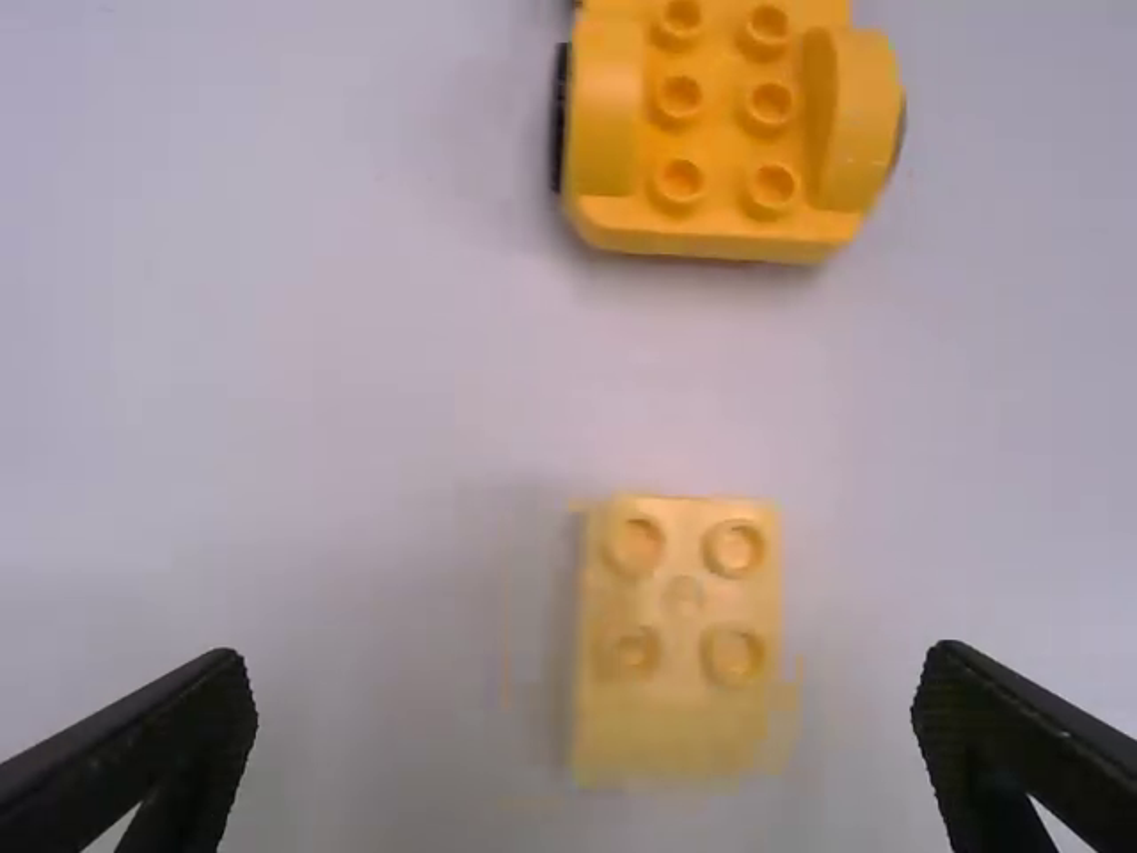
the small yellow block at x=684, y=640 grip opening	1.2 in
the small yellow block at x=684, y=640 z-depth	4.2 in
